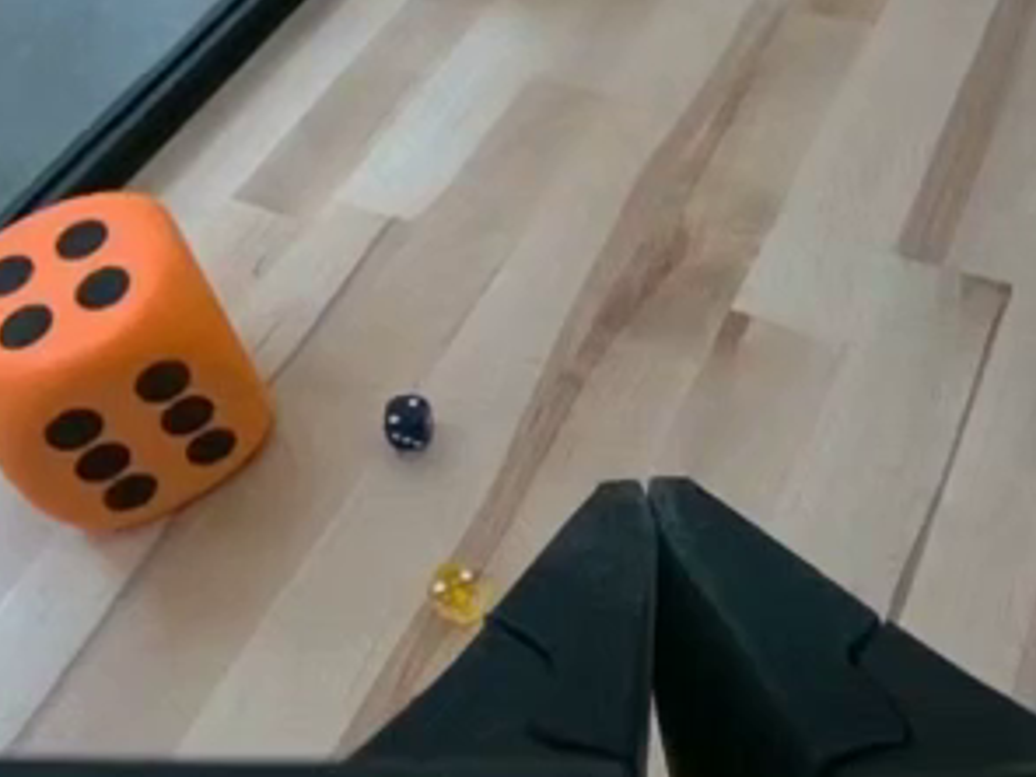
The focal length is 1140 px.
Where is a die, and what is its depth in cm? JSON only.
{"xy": [103, 379], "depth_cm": 33.3}
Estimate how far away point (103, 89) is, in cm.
209.8
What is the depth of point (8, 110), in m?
2.103
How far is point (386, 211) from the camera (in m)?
0.464
